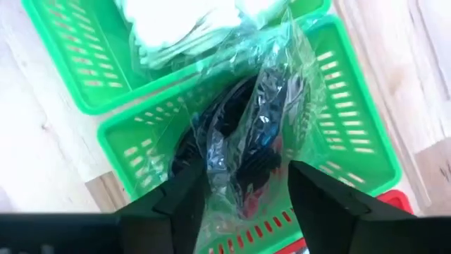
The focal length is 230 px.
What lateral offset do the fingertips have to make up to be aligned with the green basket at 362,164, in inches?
3.4 inches to the right
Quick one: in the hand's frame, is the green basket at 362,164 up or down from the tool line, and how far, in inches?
1.0 inches down
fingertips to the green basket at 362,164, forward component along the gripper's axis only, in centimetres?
4.5 centimetres
